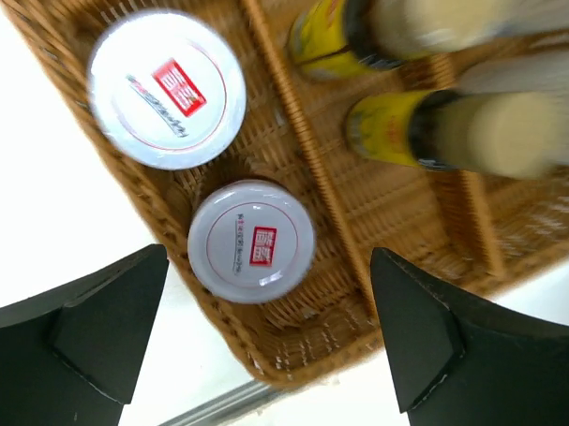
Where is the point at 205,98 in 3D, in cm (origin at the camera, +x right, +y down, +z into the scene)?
(-3.2, -4.7, 15.1)

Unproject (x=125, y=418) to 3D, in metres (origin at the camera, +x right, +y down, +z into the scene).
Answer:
(-0.145, 0.187, 0.330)

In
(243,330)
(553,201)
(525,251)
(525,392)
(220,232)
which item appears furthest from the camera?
(553,201)

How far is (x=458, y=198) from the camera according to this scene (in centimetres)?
25.8

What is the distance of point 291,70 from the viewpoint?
0.244 meters

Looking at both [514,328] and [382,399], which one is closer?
[514,328]

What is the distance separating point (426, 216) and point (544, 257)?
0.280ft

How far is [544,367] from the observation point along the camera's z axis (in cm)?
5.1

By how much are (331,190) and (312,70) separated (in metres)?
0.070

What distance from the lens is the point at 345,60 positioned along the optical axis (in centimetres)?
15.9

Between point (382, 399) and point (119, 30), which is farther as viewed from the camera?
point (382, 399)

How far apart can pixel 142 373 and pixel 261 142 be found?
0.738 feet

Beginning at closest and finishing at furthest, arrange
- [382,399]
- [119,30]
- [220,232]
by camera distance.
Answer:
[119,30] → [220,232] → [382,399]

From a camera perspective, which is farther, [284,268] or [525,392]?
[284,268]

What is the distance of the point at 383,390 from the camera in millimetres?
367

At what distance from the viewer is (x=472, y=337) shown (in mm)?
70

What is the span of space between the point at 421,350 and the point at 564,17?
0.455 ft

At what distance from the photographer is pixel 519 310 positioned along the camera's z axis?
358 mm

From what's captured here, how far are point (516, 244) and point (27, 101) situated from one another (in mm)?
360

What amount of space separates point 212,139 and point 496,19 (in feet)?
0.353

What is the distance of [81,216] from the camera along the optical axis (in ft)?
0.857

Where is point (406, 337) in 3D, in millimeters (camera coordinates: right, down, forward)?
(35, 36, 107)

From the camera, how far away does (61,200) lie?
25.5cm
